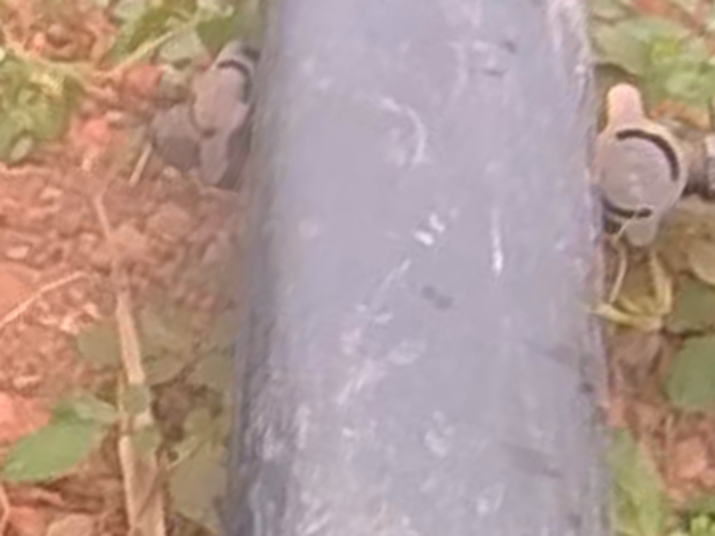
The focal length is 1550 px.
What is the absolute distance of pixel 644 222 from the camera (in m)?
0.477

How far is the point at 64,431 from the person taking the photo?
46.8 cm

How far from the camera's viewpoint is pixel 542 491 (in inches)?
15.06

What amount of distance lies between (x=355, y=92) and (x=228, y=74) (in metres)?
0.065

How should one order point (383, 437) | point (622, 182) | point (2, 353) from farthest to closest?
point (2, 353) > point (622, 182) > point (383, 437)

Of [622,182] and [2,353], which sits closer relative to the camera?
[622,182]

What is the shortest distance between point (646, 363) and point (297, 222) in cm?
22.9

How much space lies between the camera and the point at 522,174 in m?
0.440

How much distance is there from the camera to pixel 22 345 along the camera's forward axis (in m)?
0.558

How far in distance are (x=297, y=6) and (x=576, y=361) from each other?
0.452 feet

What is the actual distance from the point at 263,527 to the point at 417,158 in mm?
121

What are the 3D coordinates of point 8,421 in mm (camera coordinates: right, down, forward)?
(-121, 53, 536)

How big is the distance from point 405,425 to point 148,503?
0.418 feet

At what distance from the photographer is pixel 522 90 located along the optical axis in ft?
1.515

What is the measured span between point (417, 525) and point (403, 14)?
6.60 inches

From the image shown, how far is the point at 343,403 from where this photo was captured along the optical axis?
0.384 m

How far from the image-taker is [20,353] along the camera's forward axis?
555mm

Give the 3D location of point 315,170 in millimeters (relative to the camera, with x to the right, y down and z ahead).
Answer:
(-11, -26, 426)

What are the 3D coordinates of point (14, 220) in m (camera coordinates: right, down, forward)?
(-0.134, -0.018, 0.606)

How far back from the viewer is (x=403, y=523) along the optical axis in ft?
1.208

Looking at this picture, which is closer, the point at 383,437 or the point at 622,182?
the point at 383,437

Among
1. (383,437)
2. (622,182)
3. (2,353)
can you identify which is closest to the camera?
(383,437)
